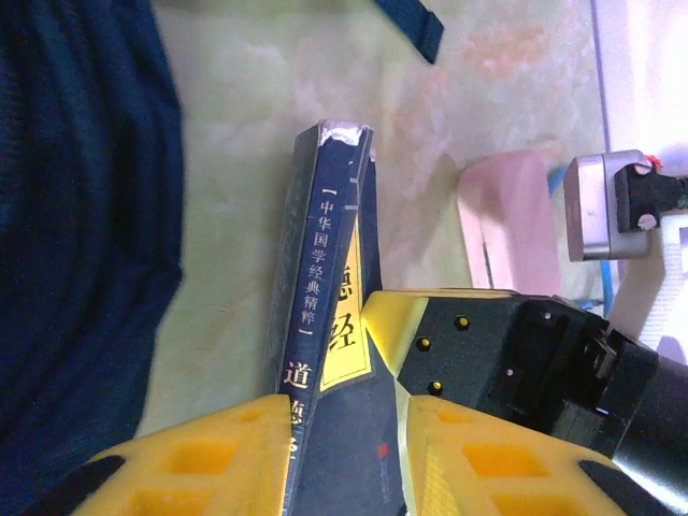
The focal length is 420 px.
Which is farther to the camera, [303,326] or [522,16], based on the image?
[522,16]

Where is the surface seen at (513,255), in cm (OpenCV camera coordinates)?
(10.0, -0.1, 25.0)

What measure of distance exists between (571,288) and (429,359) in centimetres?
28.5

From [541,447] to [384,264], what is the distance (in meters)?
0.15

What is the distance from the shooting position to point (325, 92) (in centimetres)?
19.0

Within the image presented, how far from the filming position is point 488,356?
155 millimetres

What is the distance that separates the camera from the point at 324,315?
11.3cm

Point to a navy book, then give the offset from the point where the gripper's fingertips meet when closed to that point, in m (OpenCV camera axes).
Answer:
(323,258), offset (-0.007, -0.030, 0.016)

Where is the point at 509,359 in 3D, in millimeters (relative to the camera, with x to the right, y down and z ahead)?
(62, 38, 157)

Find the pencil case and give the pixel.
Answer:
(505, 215)

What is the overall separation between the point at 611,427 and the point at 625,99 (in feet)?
1.54

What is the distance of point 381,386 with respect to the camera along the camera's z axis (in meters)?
0.20

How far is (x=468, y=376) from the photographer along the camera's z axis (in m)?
0.16

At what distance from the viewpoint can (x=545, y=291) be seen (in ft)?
0.92

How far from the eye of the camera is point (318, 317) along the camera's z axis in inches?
4.45

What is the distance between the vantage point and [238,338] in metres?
0.17

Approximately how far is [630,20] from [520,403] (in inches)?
18.29

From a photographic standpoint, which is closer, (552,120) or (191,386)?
(191,386)

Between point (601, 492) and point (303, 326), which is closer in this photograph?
point (601, 492)
